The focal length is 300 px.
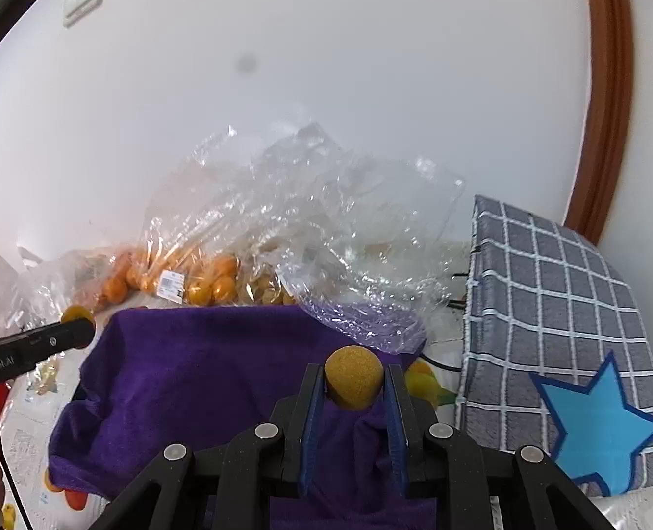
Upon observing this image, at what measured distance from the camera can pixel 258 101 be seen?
355 millimetres

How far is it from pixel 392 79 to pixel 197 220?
1.043 ft

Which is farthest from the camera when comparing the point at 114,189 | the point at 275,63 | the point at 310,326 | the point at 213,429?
the point at 114,189

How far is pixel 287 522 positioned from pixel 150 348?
253 millimetres

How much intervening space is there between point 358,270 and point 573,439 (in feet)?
0.860

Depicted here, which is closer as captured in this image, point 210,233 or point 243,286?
point 243,286

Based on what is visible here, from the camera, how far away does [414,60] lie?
31.7cm

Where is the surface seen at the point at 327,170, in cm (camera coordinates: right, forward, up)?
(0.0, 32.8, 10.6)

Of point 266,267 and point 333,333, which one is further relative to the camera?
point 266,267

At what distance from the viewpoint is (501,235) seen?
0.292 metres

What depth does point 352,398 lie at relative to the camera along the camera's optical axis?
0.108 metres

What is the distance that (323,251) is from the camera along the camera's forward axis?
0.316m

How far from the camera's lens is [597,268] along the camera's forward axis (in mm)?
259

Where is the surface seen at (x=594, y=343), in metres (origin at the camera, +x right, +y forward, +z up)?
(0.271, 0.209, -0.072)

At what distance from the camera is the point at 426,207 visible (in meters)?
0.232

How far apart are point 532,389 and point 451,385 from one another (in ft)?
0.254

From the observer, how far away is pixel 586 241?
0.291m
